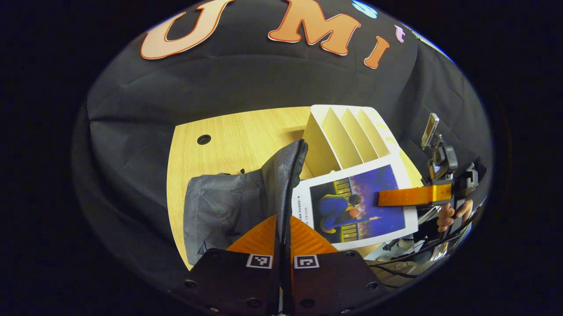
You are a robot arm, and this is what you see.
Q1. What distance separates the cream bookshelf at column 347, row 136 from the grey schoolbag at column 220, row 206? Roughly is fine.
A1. About 42 cm

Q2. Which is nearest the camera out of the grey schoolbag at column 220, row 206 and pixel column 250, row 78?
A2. The grey schoolbag at column 220, row 206

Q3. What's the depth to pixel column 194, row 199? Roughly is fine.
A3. About 33 cm

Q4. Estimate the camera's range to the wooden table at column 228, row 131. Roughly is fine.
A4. About 53 cm

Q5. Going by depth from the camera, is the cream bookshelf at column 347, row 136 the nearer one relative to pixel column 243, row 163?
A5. Yes

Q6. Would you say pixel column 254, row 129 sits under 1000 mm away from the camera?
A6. Yes

